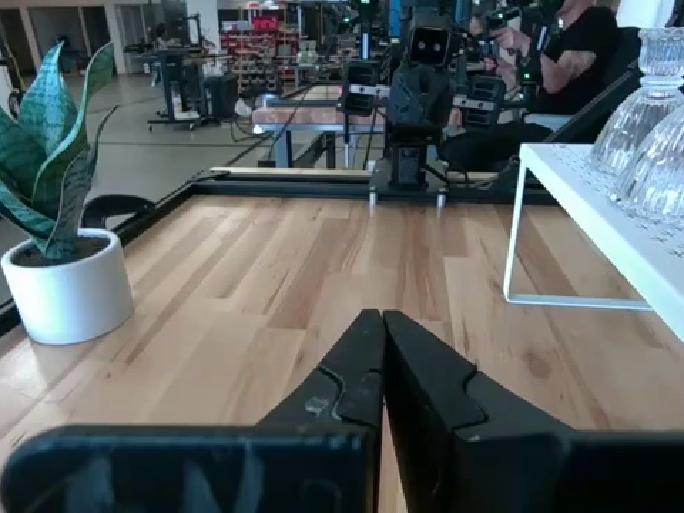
Prompt: Work out how far pixel <604, 231> is from the camera's viewpoint.
A: 0.46 metres
B: 0.23 metres
Response: B

Prompt: Camera distance of pixel <7, 235>?
A: 7.84 metres
B: 4.87 metres
C: 1.88 metres
D: 3.03 metres
Response: D

Prompt: Find the distance between pixel <429, 488> and the camera.
A: 0.11 metres
B: 0.04 metres
C: 0.07 metres
Response: C

Prompt: Find the distance between pixel <197, 185> and the camera.
A: 3.57 metres
B: 0.82 metres
C: 7.46 metres
D: 1.71 metres
Response: B

Prompt: Pixel <614, 274> or pixel <328, 409>: which one is nearer the camera?
A: pixel <614, 274>
B: pixel <328, 409>
Response: B

Prompt: From the camera, how far is pixel <183, 131>?
A: 1.83 metres
B: 1.15 metres
C: 4.68 metres
D: 2.93 metres
Response: C

